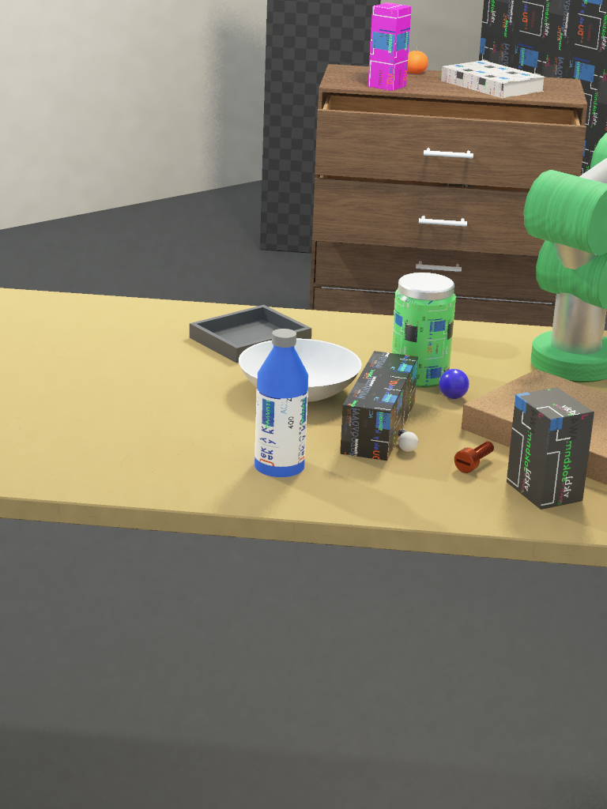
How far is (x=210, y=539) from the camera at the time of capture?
3380 mm

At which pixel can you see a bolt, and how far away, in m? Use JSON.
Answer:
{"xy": [472, 457], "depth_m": 1.966}

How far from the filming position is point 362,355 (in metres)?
2.326

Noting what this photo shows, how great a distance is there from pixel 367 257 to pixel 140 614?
47.14 inches

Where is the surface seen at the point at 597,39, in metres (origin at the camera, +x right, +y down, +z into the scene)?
(1.132, -1.406, 5.948)

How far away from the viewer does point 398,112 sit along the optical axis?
12.495 feet

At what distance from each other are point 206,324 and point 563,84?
1.812 meters

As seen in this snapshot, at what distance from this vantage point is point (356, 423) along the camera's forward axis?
1993 mm

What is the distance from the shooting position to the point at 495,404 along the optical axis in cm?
209.0

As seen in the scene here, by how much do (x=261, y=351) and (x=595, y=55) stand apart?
4.127m

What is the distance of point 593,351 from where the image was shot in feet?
7.465

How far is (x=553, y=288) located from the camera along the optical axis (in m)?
2.258

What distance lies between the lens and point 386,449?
1.997m

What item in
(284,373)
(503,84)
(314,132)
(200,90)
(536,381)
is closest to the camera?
(284,373)

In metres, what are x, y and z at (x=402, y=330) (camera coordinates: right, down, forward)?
(0.141, -0.105, 2.195)

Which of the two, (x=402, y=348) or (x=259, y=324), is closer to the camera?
(x=402, y=348)

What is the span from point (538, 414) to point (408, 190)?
1817 mm

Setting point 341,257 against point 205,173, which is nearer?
point 341,257
